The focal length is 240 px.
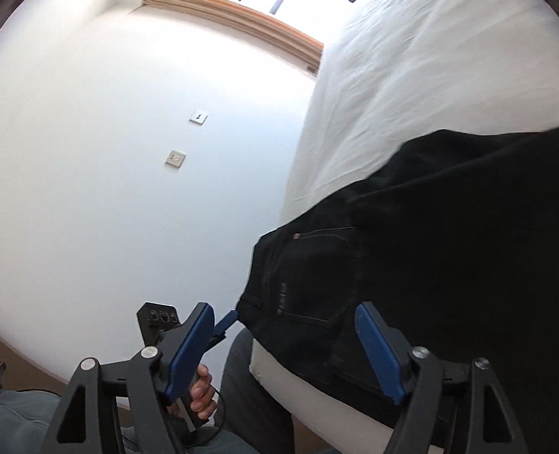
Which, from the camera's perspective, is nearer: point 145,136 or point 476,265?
point 476,265

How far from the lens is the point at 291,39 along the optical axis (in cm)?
179.5

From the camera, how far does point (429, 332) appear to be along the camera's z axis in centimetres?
14.2

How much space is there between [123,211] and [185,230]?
1.211 ft

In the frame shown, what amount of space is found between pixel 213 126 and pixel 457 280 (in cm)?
155.3

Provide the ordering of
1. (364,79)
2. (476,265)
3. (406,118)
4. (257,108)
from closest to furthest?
(476,265), (406,118), (364,79), (257,108)

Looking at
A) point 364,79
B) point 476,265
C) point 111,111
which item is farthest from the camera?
point 111,111

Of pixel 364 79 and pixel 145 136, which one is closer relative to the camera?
pixel 364 79

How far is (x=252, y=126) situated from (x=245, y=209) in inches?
24.18

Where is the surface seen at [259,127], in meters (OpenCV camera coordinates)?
(-0.139, -0.691, 1.556)

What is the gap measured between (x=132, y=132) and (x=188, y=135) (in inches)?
14.43

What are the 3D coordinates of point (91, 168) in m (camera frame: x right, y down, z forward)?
(-1.073, -0.352, 1.014)

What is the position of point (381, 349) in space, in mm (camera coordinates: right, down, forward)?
(40, 48, 79)

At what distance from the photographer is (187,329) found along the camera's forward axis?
0.087m

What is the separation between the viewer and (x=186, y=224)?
1.210m

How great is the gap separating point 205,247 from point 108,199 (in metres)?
0.620

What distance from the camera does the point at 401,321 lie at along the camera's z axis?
17.0cm

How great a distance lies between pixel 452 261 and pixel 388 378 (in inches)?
4.82

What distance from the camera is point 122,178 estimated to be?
109.3 centimetres

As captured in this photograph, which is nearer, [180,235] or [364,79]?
[364,79]

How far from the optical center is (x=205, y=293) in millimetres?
1166

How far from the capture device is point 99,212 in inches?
39.47

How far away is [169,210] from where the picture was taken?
1.185 metres
